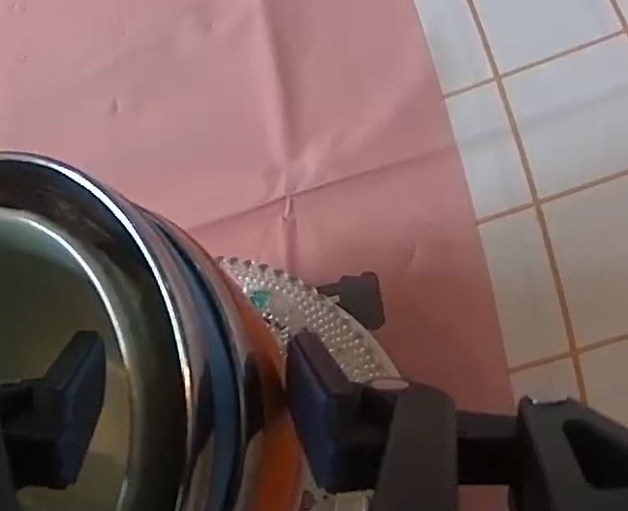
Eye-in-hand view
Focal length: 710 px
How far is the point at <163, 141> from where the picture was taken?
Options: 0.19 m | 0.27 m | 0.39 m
0.27 m

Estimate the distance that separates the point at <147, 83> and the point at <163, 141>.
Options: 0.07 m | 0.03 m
0.03 m

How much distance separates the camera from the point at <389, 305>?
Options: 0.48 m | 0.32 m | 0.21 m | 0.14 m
0.21 m

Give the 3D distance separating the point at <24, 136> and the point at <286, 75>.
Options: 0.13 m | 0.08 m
0.13 m

